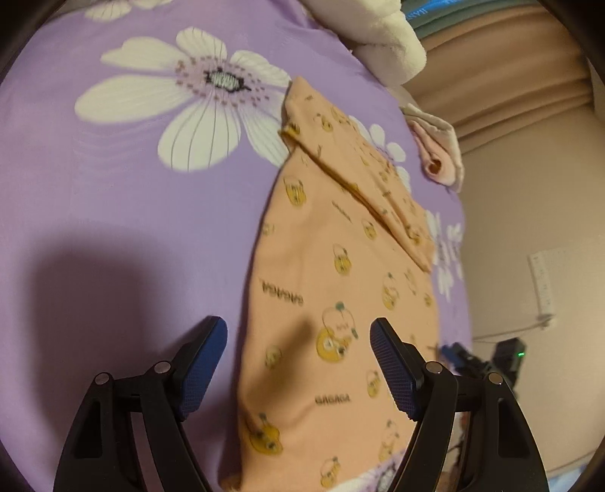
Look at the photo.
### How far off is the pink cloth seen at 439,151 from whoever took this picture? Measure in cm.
approx. 52.6 centimetres

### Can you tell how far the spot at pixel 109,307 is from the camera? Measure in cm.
approx. 7.6 centimetres

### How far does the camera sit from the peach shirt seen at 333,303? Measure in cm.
approx. 17.3 centimetres

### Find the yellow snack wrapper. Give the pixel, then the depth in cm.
I don't see a yellow snack wrapper.

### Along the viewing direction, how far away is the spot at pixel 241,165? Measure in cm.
approx. 15.8 centimetres

